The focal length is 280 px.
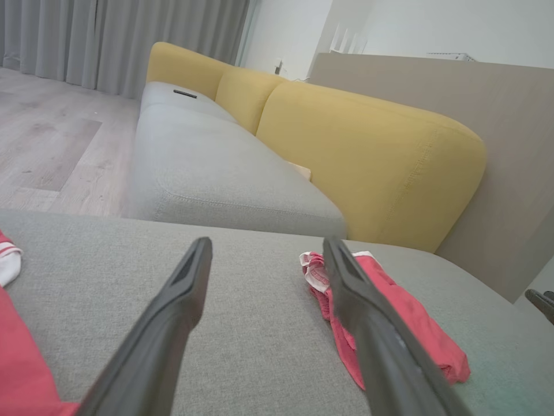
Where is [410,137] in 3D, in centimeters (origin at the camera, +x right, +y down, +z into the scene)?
(35.3, -18.8, 76.9)

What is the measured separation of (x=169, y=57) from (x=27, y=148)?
5.328 feet

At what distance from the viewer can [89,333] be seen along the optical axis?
0.203m

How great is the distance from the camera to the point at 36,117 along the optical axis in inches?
65.84

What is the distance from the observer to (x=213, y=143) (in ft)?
3.081

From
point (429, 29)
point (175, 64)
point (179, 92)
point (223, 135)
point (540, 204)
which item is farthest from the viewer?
point (175, 64)

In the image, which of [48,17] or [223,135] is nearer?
[223,135]

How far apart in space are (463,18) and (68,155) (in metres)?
1.941

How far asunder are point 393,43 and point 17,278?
6.311 feet

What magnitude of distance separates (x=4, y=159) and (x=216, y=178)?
3.587ft

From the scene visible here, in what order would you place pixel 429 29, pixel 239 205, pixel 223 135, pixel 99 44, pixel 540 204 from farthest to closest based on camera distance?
1. pixel 99 44
2. pixel 429 29
3. pixel 223 135
4. pixel 540 204
5. pixel 239 205

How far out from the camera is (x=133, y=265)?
287 mm

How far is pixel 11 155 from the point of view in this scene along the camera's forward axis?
115.3 cm

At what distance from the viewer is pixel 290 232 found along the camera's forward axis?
0.716 m

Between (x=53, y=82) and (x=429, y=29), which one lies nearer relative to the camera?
(x=429, y=29)

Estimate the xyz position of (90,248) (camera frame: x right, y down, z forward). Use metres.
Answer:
(-0.203, 0.044, 0.293)

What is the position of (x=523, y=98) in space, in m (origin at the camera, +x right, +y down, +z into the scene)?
(0.684, -0.304, 0.791)

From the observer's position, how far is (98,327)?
0.689 ft

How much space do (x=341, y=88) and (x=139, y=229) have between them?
146.7 cm

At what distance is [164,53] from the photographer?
2475 mm

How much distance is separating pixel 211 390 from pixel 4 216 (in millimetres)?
319

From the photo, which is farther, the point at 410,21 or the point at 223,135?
the point at 410,21

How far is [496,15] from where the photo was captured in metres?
1.144
